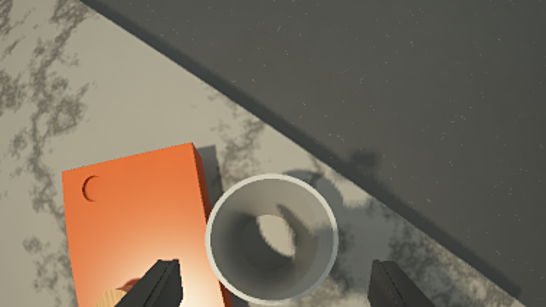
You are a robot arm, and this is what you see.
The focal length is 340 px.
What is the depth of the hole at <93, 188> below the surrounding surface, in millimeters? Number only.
5
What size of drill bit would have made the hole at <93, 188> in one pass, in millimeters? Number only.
23
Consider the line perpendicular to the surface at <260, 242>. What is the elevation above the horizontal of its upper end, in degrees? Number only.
90
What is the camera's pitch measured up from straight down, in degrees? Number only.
16
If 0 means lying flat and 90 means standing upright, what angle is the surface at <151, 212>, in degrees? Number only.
0
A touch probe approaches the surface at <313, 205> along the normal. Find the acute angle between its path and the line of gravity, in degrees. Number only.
83
